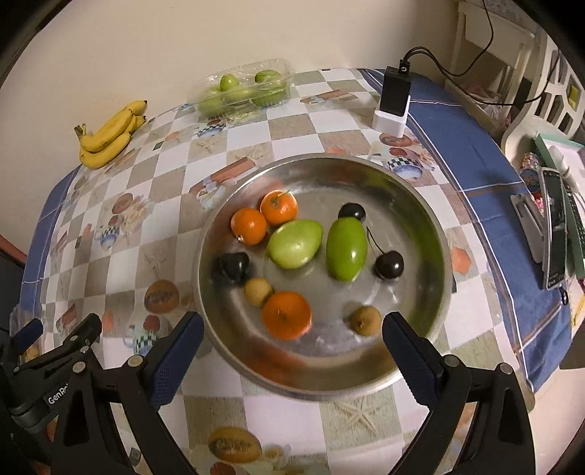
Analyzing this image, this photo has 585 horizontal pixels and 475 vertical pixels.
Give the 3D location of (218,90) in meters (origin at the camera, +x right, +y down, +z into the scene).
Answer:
(-0.144, -0.318, 0.342)

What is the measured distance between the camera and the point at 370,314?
16.8 centimetres

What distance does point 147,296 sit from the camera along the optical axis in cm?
22.2

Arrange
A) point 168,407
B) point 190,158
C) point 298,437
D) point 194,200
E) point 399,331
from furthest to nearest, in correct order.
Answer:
point 190,158 > point 194,200 > point 168,407 > point 298,437 > point 399,331

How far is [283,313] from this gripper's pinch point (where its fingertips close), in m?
0.04

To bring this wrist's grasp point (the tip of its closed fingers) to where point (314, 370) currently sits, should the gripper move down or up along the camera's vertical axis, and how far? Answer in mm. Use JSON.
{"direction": "down", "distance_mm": 64}

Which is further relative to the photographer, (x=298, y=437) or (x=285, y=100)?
(x=285, y=100)

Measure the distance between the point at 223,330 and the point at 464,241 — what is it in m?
0.27

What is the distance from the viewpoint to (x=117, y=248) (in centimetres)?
25.8

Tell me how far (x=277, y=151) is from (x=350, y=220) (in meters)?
0.16

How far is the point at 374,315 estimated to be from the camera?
0.548 ft

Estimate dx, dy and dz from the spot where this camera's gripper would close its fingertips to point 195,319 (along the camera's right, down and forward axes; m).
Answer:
(-0.047, -0.004, -0.032)

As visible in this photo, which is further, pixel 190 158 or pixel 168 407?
pixel 190 158

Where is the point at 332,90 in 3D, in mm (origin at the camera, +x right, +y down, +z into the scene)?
(78, -308, 344)

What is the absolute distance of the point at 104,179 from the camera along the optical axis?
13.34 inches

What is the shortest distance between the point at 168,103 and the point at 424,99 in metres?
0.58

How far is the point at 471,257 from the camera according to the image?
191mm

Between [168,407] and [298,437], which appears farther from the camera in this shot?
[168,407]

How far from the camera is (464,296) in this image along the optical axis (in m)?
0.18

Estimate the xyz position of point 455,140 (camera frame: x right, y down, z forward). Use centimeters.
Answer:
(27.2, -18.3, 26.5)

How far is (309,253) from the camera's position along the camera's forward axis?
19.5cm

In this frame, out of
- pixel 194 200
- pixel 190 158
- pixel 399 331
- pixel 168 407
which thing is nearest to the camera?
pixel 399 331

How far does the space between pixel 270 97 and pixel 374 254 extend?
305 mm

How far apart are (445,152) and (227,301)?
354 mm

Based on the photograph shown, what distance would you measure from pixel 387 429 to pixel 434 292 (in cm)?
13.0

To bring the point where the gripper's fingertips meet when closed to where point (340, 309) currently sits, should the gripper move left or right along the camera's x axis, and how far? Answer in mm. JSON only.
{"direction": "right", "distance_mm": 43}

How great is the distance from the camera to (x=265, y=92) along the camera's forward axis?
0.30 m
